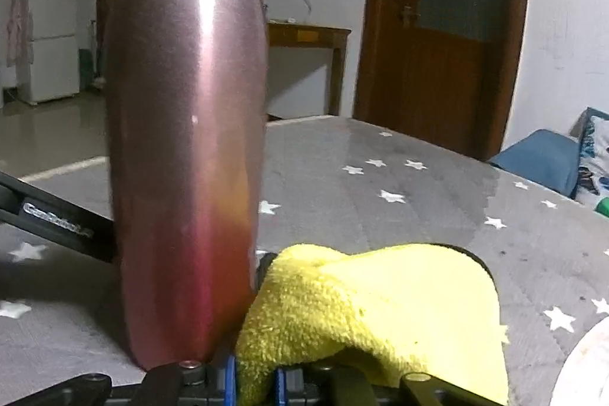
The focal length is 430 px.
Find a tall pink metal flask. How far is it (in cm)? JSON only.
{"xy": [186, 30], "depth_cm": 12.6}
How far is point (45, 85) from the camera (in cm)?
304.0
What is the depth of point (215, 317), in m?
0.169
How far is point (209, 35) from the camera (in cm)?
12.8
